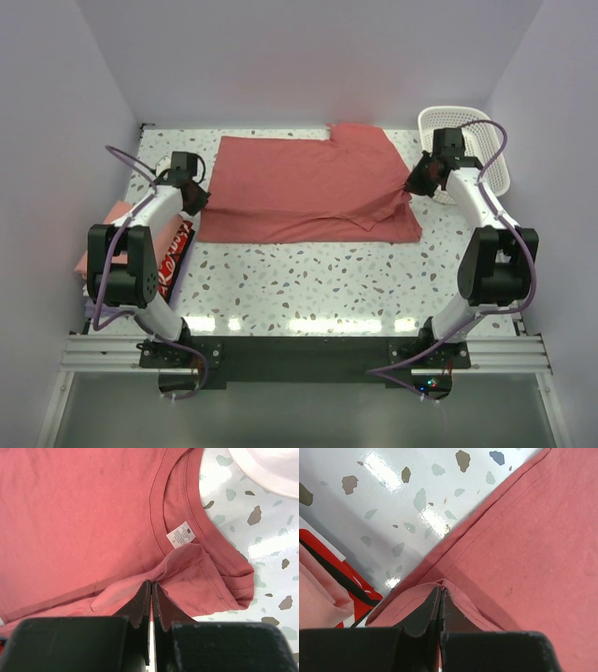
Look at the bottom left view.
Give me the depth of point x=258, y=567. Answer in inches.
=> 9.0in
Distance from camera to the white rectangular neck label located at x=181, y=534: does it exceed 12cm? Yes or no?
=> yes
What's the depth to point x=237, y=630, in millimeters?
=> 32mm
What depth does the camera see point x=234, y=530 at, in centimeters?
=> 22.4cm
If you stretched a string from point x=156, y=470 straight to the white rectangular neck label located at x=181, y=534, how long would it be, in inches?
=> 3.4in
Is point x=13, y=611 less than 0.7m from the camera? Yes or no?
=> yes
